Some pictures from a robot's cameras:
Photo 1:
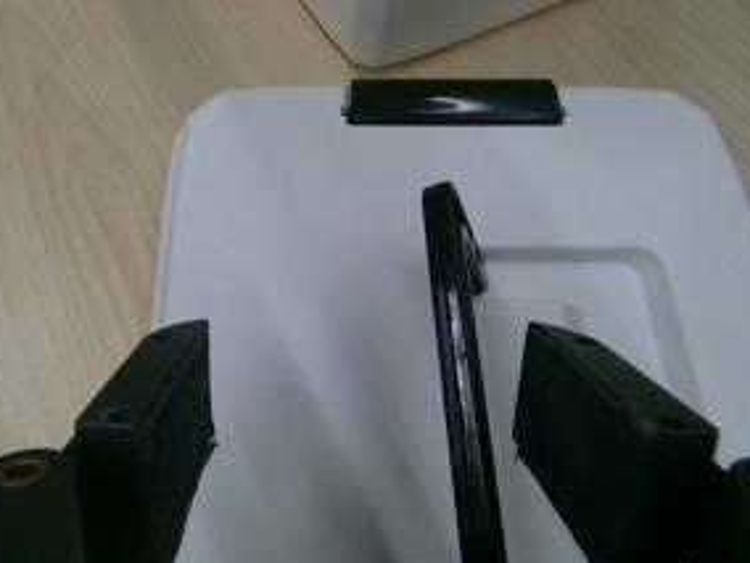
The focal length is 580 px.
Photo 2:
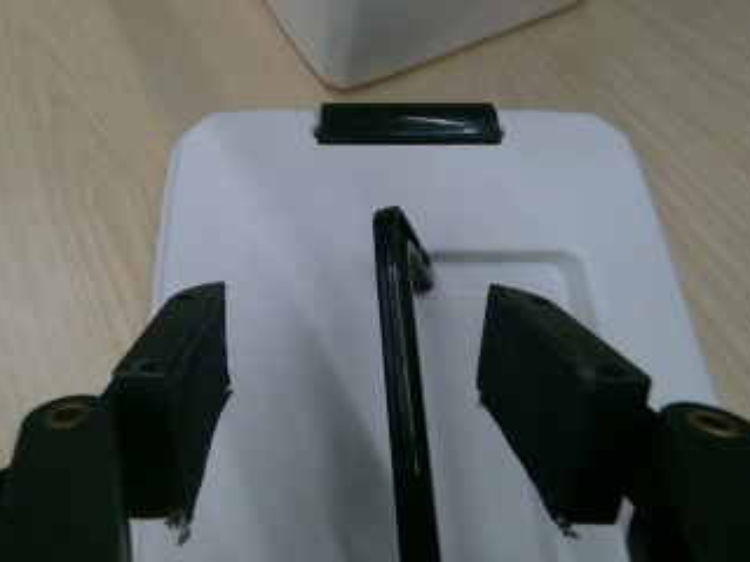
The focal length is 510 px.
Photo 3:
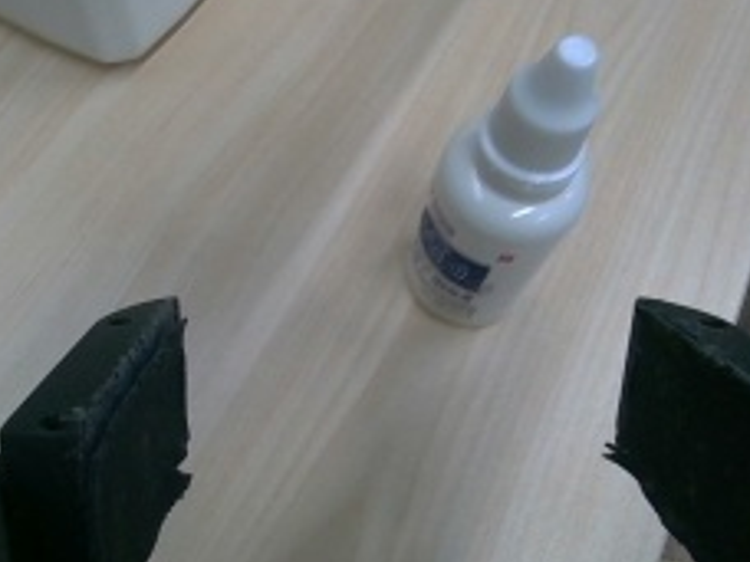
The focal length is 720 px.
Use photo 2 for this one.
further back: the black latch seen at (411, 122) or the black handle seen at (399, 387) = The black latch
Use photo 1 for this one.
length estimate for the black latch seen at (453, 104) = 2.7 inches
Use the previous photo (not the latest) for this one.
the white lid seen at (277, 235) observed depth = 7.0 inches
